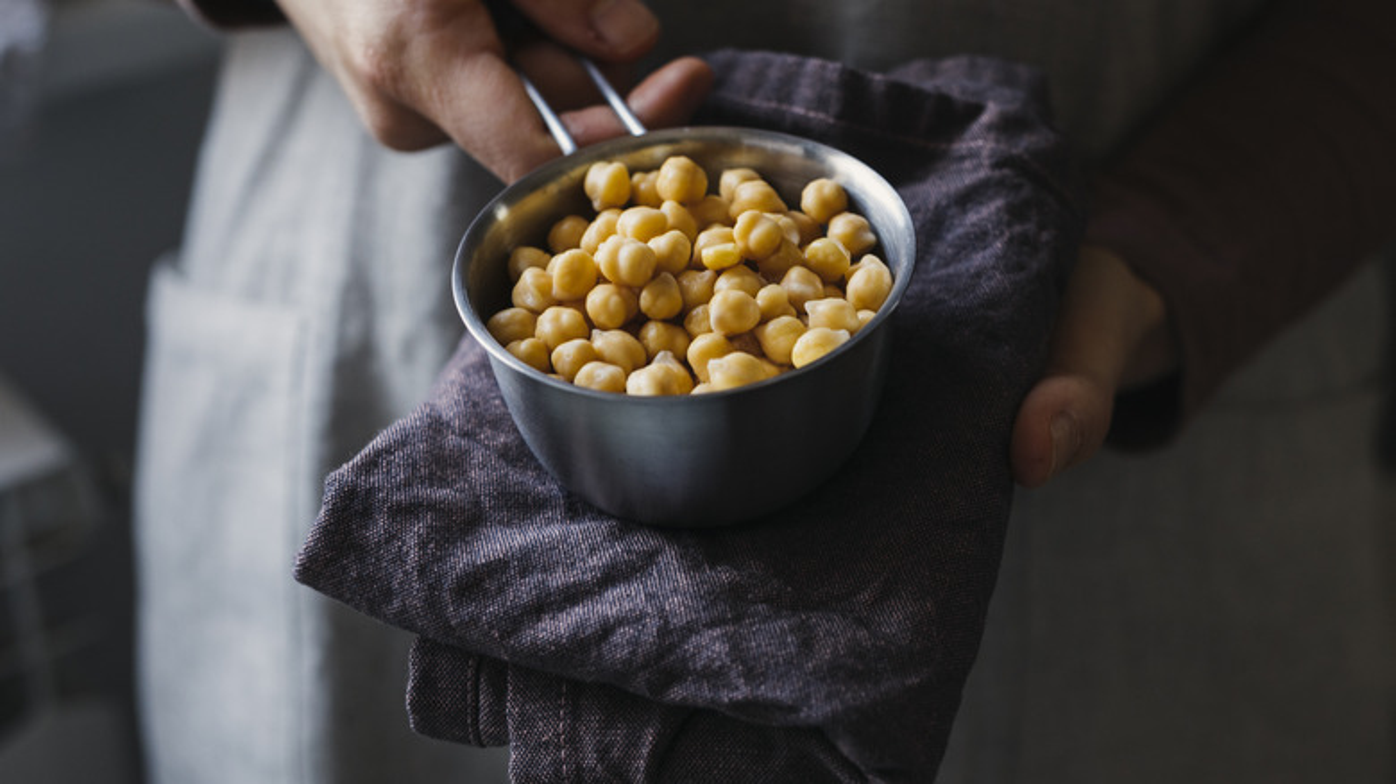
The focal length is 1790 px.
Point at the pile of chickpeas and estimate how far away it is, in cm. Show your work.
Location: (691, 281)
Edges: (491, 317), (881, 260)
Span in pixels = √((881 − 491)² + (317 − 260)²) = 394 px
True span ≈ 9.1 cm
Depth = focal length × true span ÷ span in pixels = 1790 × 9.1 ÷ 394 = 41.3 cm
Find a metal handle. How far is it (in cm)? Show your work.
Location: (600, 85)
Edges: (534, 106), (634, 113)
Span in pixels = √((634 − 534)² + (113 − 106)²) = 100 px
True span ≈ 2.5 cm
Depth = focal length × true span ÷ span in pixels = 1790 × 2.5 ÷ 100 = 44.8 cm
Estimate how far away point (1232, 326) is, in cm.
51.4
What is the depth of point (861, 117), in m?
0.48
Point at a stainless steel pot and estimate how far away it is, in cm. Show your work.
Location: (689, 428)
Edges: (457, 260), (868, 421)
Span in pixels = √((868 − 457)² + (421 − 260)²) = 441 px
True span ≈ 9.7 cm
Depth = focal length × true span ÷ span in pixels = 1790 × 9.7 ÷ 441 = 39.4 cm
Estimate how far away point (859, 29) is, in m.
0.54
